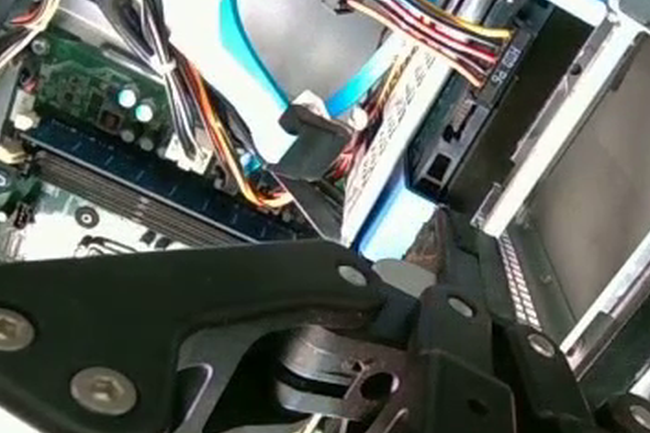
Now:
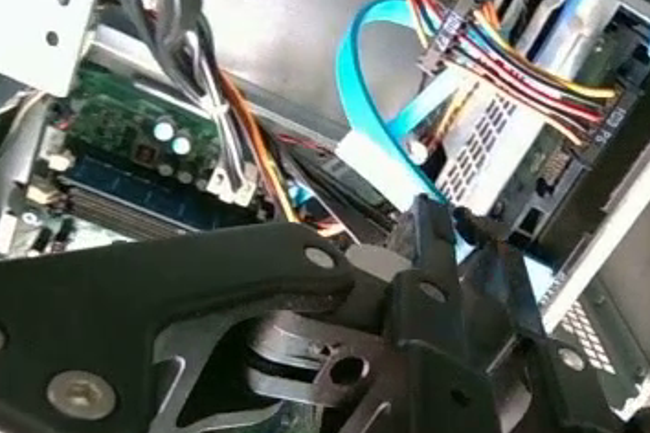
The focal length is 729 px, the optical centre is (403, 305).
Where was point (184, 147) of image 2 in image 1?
[147, 115]
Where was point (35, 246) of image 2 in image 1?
[4, 209]
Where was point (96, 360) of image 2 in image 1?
on the gripper
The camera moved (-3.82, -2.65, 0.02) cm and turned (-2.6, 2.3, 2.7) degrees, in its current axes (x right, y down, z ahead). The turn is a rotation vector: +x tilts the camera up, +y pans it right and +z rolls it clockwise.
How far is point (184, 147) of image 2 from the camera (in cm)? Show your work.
In image 1: (147, 115)
Lens distortion: small
Corrected for the turn = (147, 115) rotated by (2.6, -2.3, -2.7) degrees = (100, 89)
Disparity in x = 100 - 184 = -84 px
Pixels from centre = 100 - 403 = -303 px
Depth = (focal length * move right - pixels from centre * move ahead) / disparity = (729 * (-3.82) - (-303) * 0.02) / (-84) = (-2784.78 - (-6.06)) / (-84) = -2778.72 / (-84) = 33.1 cm
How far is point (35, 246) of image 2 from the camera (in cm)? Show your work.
In image 1: (4, 209)
Lens distortion: small
Corrected for the turn = (4, 209) rotated by (2.6, -2.3, -2.7) degrees = (-43, 193)
Disparity in x = -43 - 35 = -78 px
Pixels from centre = -43 - 403 = -446 px
Depth = (focal length * move right - pixels from centre * move ahead) / disparity = (729 * (-3.82) - (-446) * 0.02) / (-78) = (-2784.78 - (-8.92)) / (-78) = -2775.86 / (-78) = 35.6 cm
